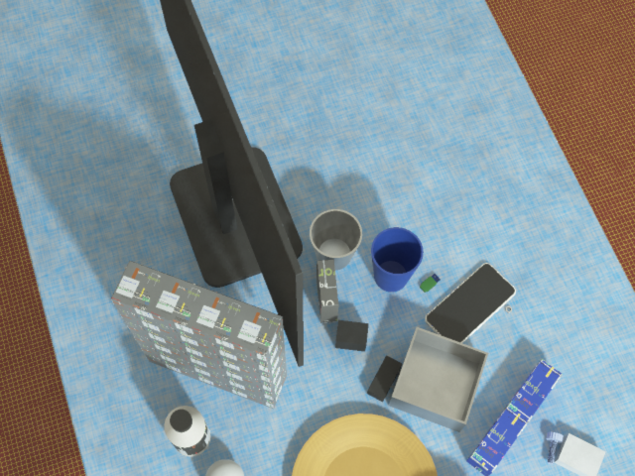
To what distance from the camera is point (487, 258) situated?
1498mm

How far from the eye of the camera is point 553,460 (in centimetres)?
135.9

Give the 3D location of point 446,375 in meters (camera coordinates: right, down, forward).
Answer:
(0.200, 0.212, 1.419)

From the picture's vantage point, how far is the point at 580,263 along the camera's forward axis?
1496mm

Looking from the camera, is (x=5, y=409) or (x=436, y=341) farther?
(x=5, y=409)

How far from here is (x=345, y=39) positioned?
1657mm

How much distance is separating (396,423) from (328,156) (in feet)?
1.546

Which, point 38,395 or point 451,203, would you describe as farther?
point 38,395

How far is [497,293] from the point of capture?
146.6 centimetres

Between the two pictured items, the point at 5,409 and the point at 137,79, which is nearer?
the point at 137,79

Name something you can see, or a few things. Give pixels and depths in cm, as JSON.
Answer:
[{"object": "bolt", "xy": [554, 441], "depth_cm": 136.9}, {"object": "box", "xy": [203, 333], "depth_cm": 112.8}]

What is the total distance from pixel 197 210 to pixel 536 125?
1.974 feet

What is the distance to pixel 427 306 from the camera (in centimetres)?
146.5

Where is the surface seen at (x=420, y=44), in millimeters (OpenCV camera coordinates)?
(185, -350, 1655)

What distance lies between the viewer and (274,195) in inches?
60.05

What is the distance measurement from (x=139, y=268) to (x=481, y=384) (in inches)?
22.66

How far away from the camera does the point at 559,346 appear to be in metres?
1.442

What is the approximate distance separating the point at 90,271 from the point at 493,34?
82.6cm
